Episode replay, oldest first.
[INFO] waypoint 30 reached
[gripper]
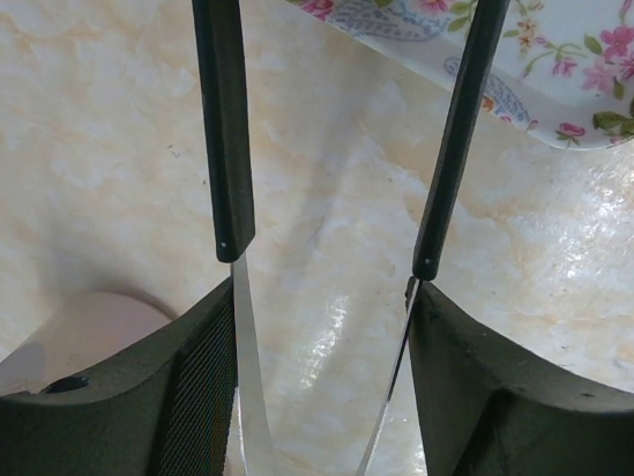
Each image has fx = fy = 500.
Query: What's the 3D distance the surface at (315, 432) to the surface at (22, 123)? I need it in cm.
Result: approximately 21.2 cm
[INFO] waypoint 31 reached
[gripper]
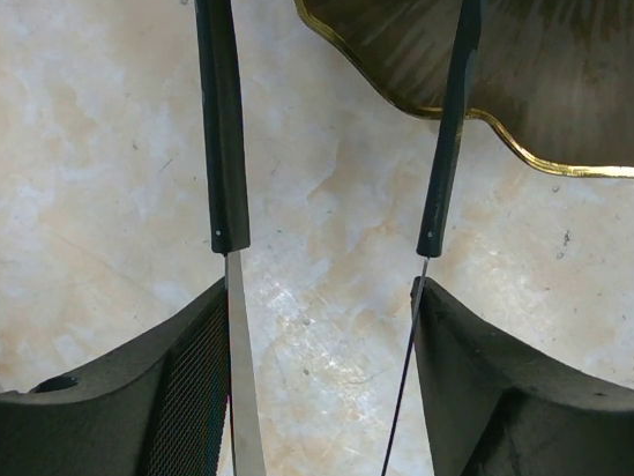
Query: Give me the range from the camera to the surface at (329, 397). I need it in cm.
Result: approximately 22.6 cm
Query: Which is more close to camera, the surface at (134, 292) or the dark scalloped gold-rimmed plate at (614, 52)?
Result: the dark scalloped gold-rimmed plate at (614, 52)
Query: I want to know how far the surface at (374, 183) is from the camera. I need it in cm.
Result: approximately 19.9 cm
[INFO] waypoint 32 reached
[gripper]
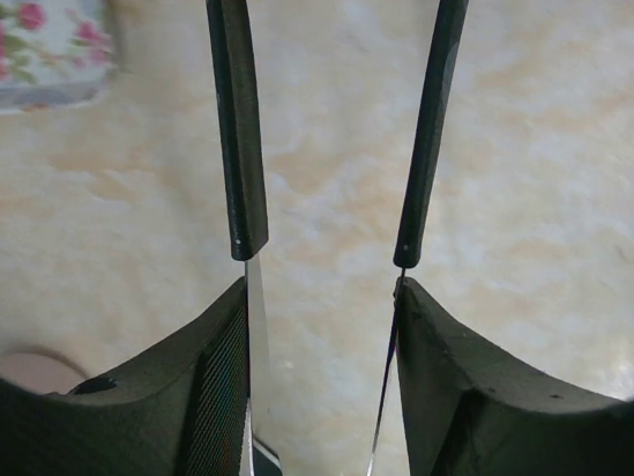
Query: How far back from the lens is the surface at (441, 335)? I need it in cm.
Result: approximately 9.9 cm
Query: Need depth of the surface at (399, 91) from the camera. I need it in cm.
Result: approximately 23.7 cm
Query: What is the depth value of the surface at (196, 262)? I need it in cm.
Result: approximately 29.7 cm
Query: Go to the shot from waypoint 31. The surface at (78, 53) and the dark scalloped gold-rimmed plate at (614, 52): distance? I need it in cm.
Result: approximately 20.6 cm
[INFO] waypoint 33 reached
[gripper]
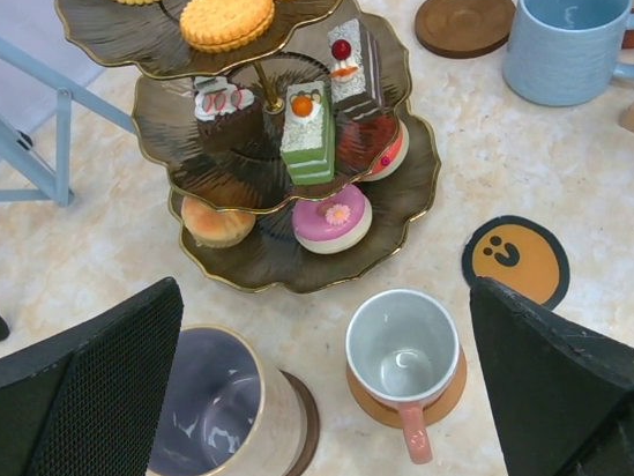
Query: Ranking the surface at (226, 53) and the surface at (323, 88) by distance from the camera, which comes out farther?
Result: the surface at (323, 88)
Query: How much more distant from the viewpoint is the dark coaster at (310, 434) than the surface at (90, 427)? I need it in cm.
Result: approximately 27.7 cm
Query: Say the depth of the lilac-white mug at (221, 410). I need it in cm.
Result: approximately 38.9 cm
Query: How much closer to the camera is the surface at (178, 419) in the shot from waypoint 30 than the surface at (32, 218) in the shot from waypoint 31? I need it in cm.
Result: 15.3 cm
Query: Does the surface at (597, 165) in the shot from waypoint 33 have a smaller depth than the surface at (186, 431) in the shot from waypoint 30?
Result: no
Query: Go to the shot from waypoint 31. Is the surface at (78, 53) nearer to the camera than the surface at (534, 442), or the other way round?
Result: the surface at (534, 442)
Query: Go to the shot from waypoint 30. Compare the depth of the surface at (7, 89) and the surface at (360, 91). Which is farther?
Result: the surface at (7, 89)
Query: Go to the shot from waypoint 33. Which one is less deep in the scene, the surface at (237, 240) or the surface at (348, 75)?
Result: the surface at (348, 75)
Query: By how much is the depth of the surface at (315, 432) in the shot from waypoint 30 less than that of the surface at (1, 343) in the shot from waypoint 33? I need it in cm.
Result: 19.6 cm
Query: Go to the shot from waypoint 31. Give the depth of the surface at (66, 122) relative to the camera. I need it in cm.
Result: approximately 21.9 cm
